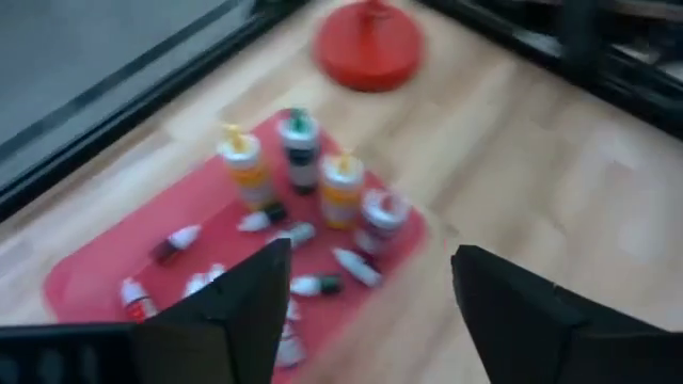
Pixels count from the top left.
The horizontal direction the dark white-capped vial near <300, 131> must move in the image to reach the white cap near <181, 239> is left.
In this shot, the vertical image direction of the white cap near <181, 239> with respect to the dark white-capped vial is down.
